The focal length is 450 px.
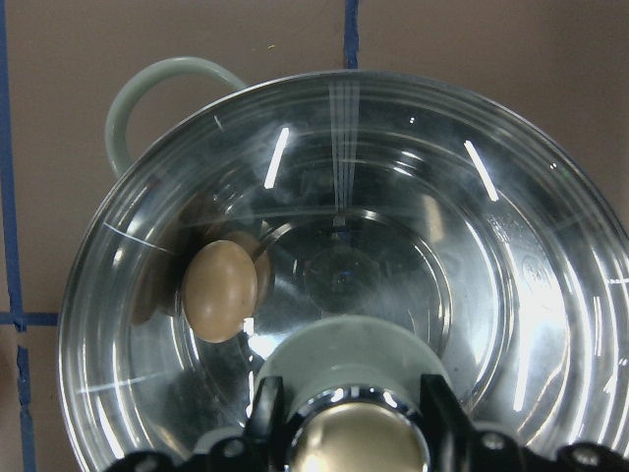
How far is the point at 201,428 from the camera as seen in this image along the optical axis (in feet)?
0.83

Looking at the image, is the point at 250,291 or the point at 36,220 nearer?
the point at 250,291

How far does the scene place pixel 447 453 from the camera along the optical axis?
123 millimetres

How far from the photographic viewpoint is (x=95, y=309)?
0.19m

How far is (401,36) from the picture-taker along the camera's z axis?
0.987 feet

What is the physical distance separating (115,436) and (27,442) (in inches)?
8.11

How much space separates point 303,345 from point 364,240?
0.13 metres

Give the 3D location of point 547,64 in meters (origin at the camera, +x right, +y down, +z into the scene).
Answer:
(0.150, -0.111, 0.299)

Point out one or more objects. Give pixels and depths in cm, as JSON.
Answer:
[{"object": "egg", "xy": [221, 289], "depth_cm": 24.6}]

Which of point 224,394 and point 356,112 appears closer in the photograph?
point 356,112

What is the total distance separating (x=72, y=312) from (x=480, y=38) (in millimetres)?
286

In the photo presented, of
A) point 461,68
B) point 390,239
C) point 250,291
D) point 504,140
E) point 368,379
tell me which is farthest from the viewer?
point 461,68

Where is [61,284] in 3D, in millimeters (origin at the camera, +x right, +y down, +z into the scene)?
(-188, 38, 329)

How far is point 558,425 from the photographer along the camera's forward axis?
0.669ft

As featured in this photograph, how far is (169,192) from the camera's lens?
19.7 cm

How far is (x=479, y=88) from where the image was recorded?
0.993 ft

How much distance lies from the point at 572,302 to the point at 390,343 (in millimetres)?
101

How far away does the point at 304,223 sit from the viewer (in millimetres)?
273
